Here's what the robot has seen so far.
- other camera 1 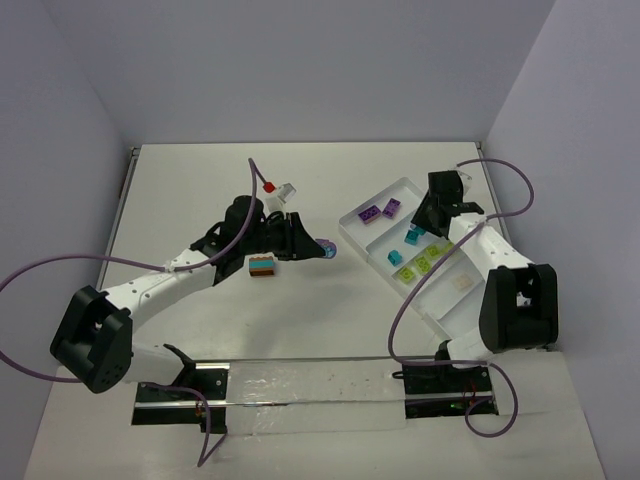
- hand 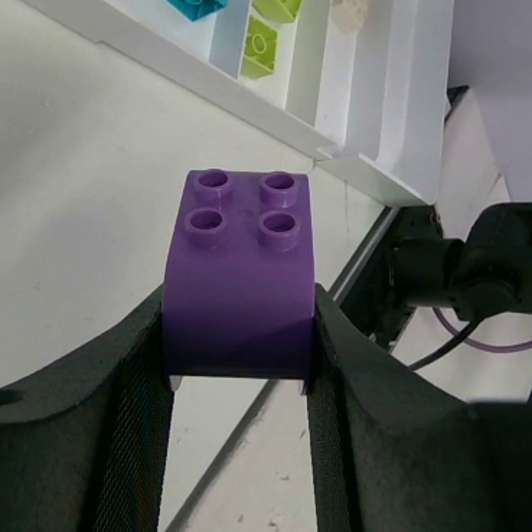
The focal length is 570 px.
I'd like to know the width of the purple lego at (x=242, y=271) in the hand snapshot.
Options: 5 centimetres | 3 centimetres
3 centimetres
